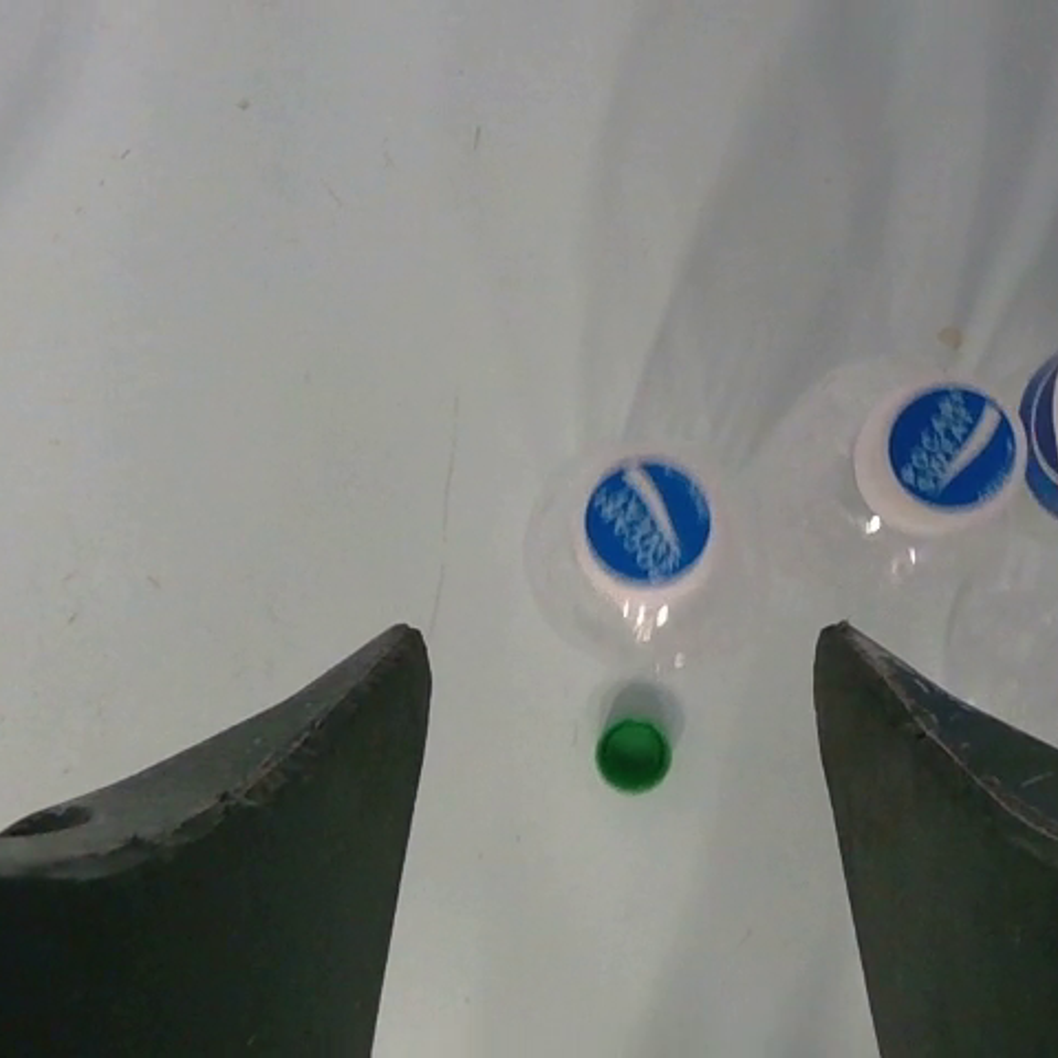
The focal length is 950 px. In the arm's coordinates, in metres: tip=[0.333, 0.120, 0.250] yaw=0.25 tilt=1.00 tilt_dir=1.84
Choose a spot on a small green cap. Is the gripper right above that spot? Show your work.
Small green cap: pixel (631, 748)
Going straight down, the gripper lands at: (650, 639)
Gap right in the picture ≈ -0.008 m
Gap up in the picture ≈ -0.044 m
Picture right, in the arm's axes = (cos(yaw), sin(yaw)) = (cos(0.25), sin(0.25)) = (0.969, 0.247)
Picture up, in the arm's axes = (-sin(yaw), cos(yaw)) = (-0.247, 0.969)
Move = gap right · picture right + gap up · picture up = -0.008 · (0.969, 0.247) + (-0.044) · (-0.247, 0.969) = (0.003, -0.045) m
Target = tip + move = (0.333, 0.120) + (0.003, -0.045) = (0.336, 0.075) m
Length of the move = √(0.003² + (-0.045)²) = 0.045 m
Lined up (within 0.02 m)? 0.045 ≥ 0.02, so no
